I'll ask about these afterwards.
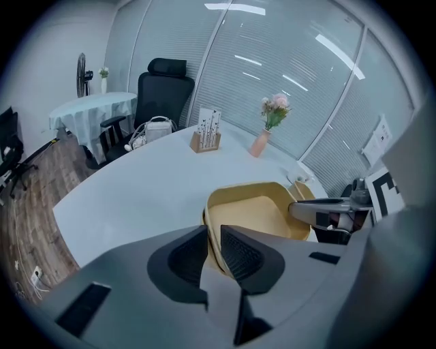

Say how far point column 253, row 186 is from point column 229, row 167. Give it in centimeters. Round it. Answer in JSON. {"value_cm": 17}
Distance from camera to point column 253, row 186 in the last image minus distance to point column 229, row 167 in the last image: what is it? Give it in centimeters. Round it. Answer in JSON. {"value_cm": -16}
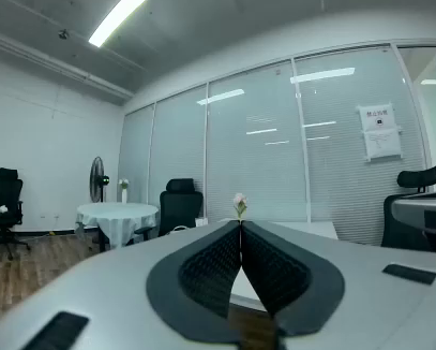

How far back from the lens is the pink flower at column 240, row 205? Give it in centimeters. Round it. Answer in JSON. {"value_cm": 120}
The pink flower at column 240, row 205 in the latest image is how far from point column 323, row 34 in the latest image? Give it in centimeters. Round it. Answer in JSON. {"value_cm": 195}
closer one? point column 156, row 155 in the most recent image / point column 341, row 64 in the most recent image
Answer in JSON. {"value": "point column 341, row 64 in the most recent image"}
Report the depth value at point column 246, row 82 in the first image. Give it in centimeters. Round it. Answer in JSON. {"value_cm": 60}
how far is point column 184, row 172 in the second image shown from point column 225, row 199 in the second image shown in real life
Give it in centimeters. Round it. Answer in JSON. {"value_cm": 66}
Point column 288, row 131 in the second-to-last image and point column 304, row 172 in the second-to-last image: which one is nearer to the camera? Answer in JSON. {"value": "point column 304, row 172 in the second-to-last image"}
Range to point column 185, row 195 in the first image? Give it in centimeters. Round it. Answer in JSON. {"value_cm": 20}
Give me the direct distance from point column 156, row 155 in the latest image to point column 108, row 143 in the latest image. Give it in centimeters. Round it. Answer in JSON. {"value_cm": 143}
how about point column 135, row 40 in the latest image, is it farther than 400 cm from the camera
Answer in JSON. {"value": false}
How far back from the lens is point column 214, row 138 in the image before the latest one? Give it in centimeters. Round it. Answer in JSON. {"value_cm": 35}
